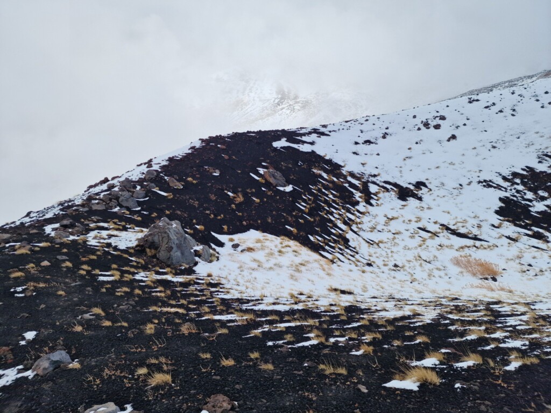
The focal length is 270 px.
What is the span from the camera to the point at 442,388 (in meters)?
5.77

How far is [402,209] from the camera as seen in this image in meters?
30.5

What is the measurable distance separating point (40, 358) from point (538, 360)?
1253 centimetres

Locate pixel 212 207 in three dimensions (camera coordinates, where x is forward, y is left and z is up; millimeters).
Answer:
(23469, 5435, -117)

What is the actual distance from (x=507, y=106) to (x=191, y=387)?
203 ft

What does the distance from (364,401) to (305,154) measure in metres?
34.0

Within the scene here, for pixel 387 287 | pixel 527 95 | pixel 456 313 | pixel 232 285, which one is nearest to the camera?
pixel 456 313

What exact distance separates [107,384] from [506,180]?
140 feet

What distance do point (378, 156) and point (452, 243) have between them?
18889mm

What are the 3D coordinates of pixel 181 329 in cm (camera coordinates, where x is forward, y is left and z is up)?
(923, 322, -419)

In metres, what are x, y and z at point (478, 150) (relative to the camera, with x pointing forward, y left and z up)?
(39.09, -29.26, 8.12)

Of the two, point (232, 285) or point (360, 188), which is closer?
point (232, 285)

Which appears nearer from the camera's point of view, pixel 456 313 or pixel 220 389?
pixel 220 389

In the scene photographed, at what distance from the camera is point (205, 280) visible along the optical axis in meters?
15.6

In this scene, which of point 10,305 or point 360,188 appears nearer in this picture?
point 10,305

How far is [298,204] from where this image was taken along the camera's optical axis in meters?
27.3

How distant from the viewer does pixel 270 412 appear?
5301 millimetres

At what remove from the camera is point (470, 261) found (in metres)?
22.9

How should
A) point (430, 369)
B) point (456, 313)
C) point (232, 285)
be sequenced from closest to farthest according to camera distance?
point (430, 369), point (456, 313), point (232, 285)

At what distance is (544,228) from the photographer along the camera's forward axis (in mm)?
26000

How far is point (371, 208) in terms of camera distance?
30359 mm

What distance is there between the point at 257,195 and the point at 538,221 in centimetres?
2813

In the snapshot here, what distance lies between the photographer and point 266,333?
9289mm
